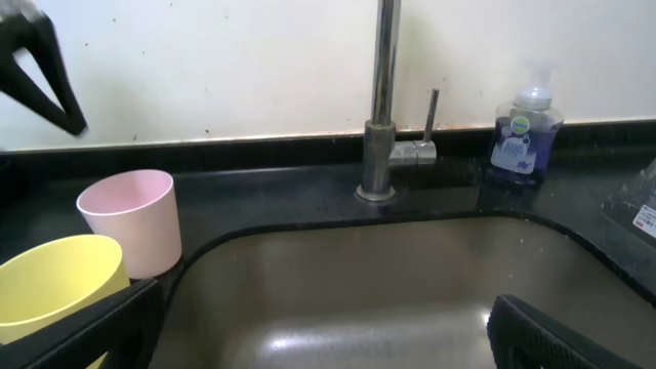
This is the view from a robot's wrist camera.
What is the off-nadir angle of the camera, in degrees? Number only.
60
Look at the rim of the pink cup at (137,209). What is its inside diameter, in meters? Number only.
0.07
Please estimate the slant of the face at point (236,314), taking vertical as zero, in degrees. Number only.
9
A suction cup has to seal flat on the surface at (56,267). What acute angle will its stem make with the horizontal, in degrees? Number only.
20
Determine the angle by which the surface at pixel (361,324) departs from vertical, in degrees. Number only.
58
